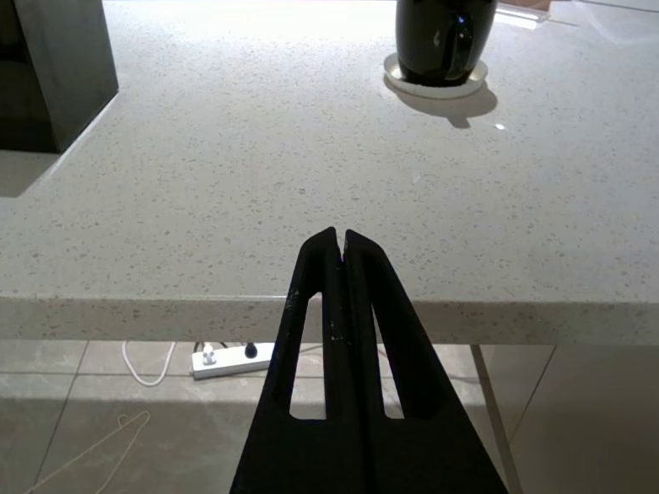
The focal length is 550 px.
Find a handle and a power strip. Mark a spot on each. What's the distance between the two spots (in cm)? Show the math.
Handle: pixel (459, 37), depth ≈ 49.0 cm
Power strip: pixel (219, 362), depth ≈ 134.7 cm
Difference across the image ≈ 53.1 cm
Depth difference = 134.7 − 49.0 = 85.7 cm
Total distance = √(difference across the image² + depth difference²) = √(53.1² + 85.7²) = 100.8 cm
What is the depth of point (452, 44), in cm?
49.4
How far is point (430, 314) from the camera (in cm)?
33.5
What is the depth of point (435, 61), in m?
0.51
